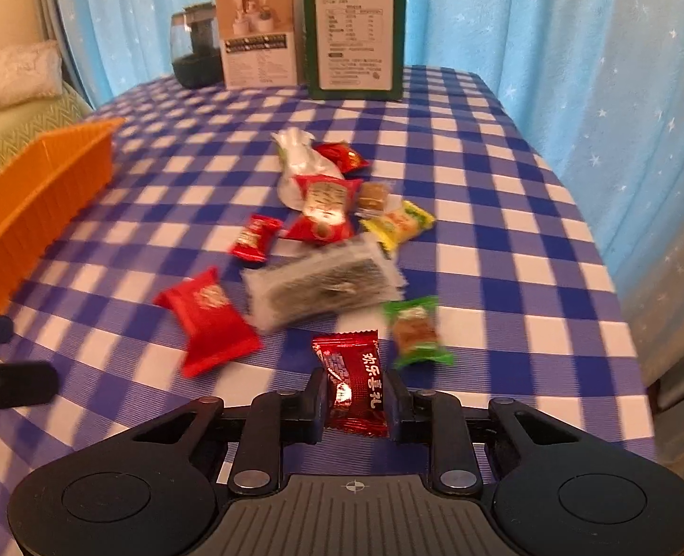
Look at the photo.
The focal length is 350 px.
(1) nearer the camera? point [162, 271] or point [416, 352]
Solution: Point [416, 352] is closest.
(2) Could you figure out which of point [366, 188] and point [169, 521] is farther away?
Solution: I'd go with point [366, 188].
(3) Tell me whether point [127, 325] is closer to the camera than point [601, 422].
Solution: no
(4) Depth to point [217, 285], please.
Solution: Its depth is about 7.6in.
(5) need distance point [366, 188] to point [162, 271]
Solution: It's about 6.5in.
